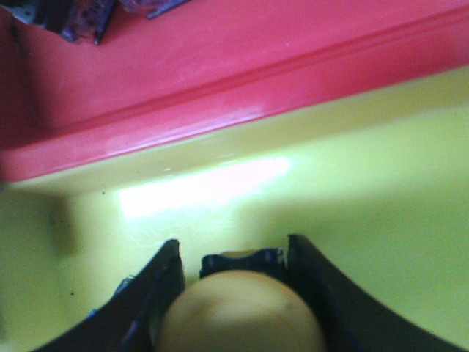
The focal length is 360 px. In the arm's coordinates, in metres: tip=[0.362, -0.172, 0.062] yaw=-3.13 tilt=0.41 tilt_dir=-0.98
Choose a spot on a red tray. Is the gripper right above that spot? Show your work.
Red tray: pixel (212, 65)
Going straight down, the gripper lands at: (241, 266)
Error right in the picture ~ -0.021 m
Error up in the picture ~ 0.077 m
Picture right, in the arm's axes = (cos(yaw), sin(yaw)) = (cos(-3.13), sin(-3.13)) = (-1.000, -0.012)
Picture up, in the arm's axes = (-sin(yaw), cos(yaw)) = (0.012, -1.000)
Move = error right * picture right + error up * picture up = -0.021 * (-1.000, -0.012) + 0.077 * (0.012, -1.000) = (0.022, -0.077) m
Target = tip + move = (0.362, -0.172) + (0.022, -0.077) = (0.384, -0.249) m
Distance to move = sqrt(0.022**2 + (-0.077)**2) = 0.080 m
Lined up (within 0.02 m)? 0.080 >= 0.02, so no
